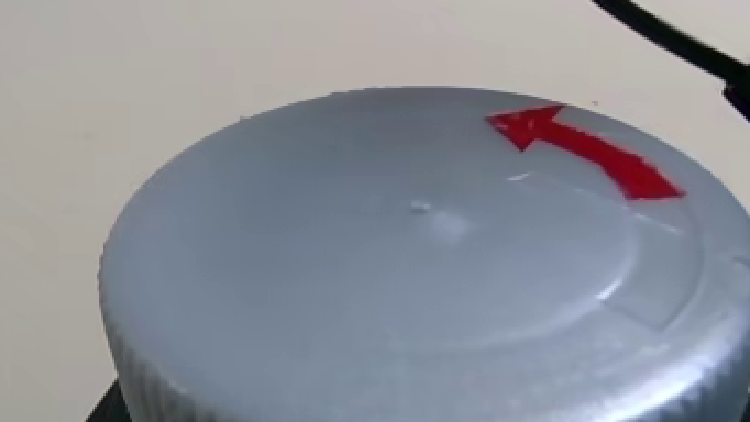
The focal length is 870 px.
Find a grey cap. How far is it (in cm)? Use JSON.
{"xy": [432, 326], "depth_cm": 6.8}
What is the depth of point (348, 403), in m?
0.063
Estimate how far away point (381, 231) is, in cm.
7.7
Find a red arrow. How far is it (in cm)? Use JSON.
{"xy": [632, 172], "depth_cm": 8.3}
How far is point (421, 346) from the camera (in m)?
0.066
